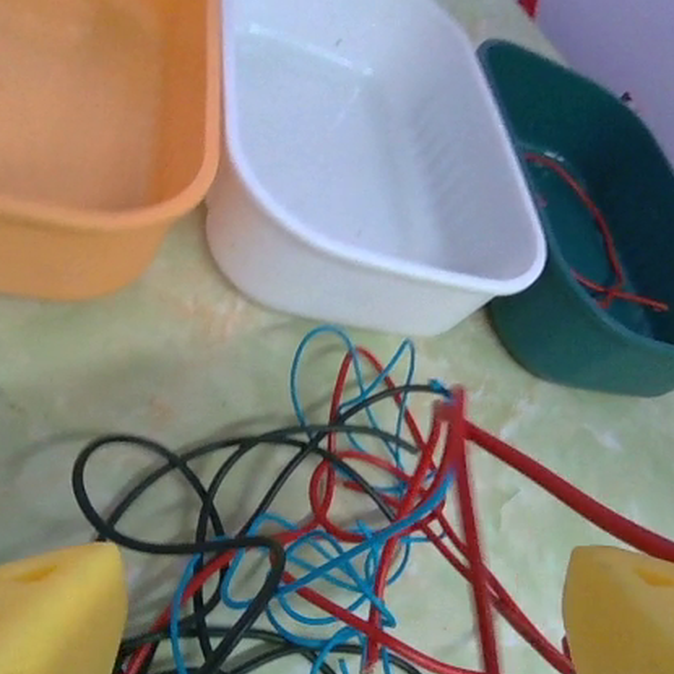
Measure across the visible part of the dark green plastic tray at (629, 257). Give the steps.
Physical size ≈ 19.1 cm
Edges: (498, 105), (666, 393)
Size in the image = sqrt((666 - 498)^2 + (393 - 105)^2) = 333 px
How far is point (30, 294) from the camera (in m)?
0.234
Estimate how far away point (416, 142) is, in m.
0.409
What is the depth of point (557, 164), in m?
0.495
